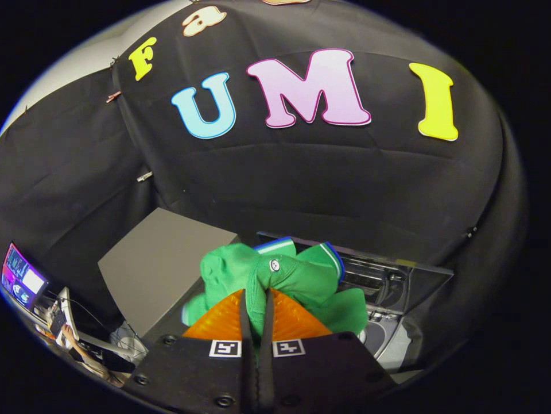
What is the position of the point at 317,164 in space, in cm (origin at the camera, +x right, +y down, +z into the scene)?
(14.6, -16.9, 61.6)

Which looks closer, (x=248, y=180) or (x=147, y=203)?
(x=248, y=180)

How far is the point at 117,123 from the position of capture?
0.78 m

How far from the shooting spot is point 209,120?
65.4 cm

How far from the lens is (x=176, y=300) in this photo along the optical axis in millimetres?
251

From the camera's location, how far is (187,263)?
1.081ft

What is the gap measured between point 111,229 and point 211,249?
106.6cm

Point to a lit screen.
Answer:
(22, 279)

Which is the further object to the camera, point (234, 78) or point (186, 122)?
point (186, 122)

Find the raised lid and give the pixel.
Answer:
(403, 270)

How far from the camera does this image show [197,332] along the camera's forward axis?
0.231 feet

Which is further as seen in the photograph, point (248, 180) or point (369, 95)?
point (248, 180)

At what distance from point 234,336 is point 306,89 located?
606 mm

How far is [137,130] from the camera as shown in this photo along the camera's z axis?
0.88 metres

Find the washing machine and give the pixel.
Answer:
(392, 322)

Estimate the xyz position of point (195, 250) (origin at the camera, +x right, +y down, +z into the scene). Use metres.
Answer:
(-0.171, 0.107, 0.361)

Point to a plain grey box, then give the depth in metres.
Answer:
(156, 270), 0.318 metres

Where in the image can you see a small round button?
(275, 265)

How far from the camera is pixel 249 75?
1.489ft

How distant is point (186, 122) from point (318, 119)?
593mm

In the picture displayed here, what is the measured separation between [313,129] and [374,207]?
0.39 metres

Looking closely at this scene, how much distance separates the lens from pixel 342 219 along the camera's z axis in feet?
2.43
